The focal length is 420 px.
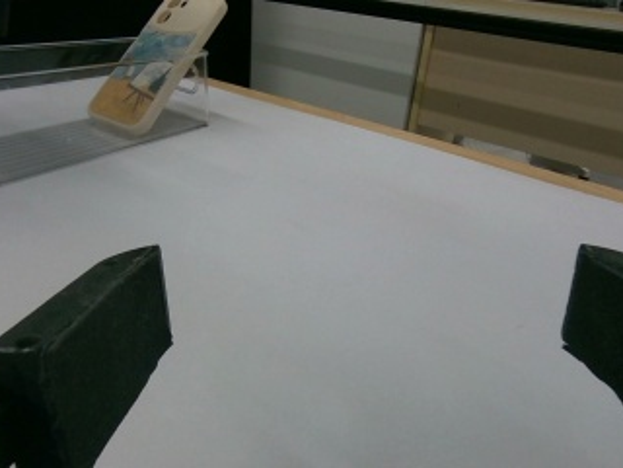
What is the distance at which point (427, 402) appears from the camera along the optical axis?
0.580ft

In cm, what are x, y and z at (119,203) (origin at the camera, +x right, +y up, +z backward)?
(-13.5, 2.1, -30.4)

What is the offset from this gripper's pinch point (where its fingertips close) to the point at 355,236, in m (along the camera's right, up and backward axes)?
(0.016, 0.004, -0.172)

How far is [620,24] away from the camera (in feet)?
3.294

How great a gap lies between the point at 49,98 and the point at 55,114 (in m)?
0.017

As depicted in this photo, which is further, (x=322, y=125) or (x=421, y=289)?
(x=322, y=125)

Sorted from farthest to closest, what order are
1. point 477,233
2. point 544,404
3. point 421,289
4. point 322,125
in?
point 322,125, point 477,233, point 421,289, point 544,404

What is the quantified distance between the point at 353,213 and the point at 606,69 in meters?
1.218

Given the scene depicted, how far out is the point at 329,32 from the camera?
1.525 metres

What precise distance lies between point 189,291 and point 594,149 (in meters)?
1.392

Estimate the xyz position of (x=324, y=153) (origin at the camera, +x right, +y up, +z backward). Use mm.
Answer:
(13, 78, -411)

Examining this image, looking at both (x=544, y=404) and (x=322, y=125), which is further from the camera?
(x=322, y=125)

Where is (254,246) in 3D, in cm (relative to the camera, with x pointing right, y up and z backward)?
(-3.6, -0.8, -26.9)

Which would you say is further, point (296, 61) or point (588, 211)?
point (296, 61)

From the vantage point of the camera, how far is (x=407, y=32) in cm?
137.2

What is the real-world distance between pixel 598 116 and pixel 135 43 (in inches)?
50.12

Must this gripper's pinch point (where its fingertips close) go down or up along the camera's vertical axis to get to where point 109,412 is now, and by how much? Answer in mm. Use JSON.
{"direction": "down", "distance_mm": 23}

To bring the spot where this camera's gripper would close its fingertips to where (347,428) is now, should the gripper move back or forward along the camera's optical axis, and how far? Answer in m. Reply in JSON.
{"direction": "forward", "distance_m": 0.054}

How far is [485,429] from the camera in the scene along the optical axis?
0.167 metres

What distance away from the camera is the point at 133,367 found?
7.8 centimetres

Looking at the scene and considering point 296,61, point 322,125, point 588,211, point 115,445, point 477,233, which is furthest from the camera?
point 296,61

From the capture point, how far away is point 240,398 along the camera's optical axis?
175mm

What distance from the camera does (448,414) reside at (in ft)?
0.565

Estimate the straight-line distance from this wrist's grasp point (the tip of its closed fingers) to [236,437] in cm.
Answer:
9.5

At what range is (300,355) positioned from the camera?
19.6 centimetres

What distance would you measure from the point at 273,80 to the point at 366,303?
1.670m

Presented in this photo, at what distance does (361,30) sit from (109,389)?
1.582 meters
